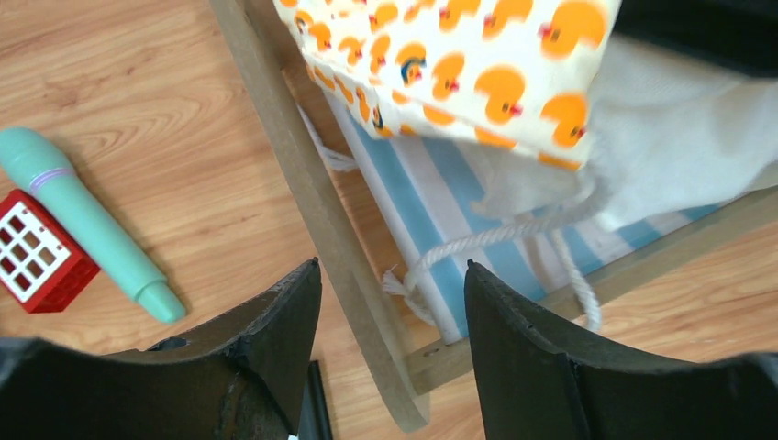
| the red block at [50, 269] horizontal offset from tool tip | 29.2 centimetres left |
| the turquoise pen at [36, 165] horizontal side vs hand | left |
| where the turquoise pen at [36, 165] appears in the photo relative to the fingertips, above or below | above |
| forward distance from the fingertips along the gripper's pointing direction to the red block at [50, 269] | 9.7 centimetres |
